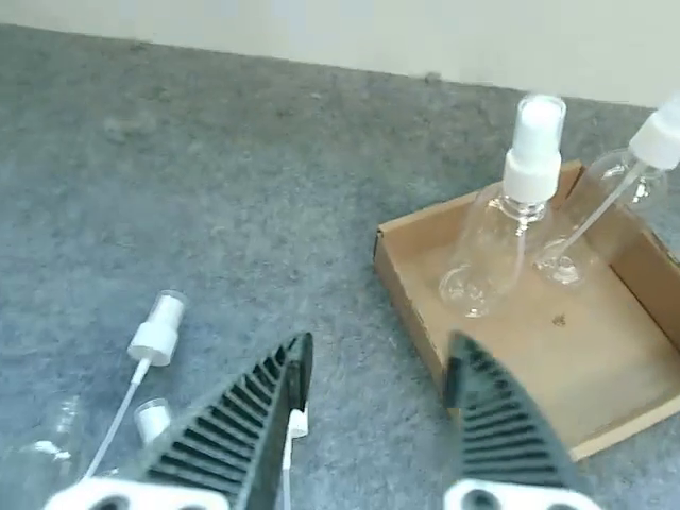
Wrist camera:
will need to grip the bottle @ x=508, y=220, how wide is it

About 3.7 cm, judging by the image.

Q: distance between the cardboard box @ x=591, y=350 and the bottle @ x=508, y=220?

Close to 11.6 cm.

Is the cardboard box nearer the camera than the bottle @ x=508, y=220, or is it the reverse?

The closer one is the bottle.

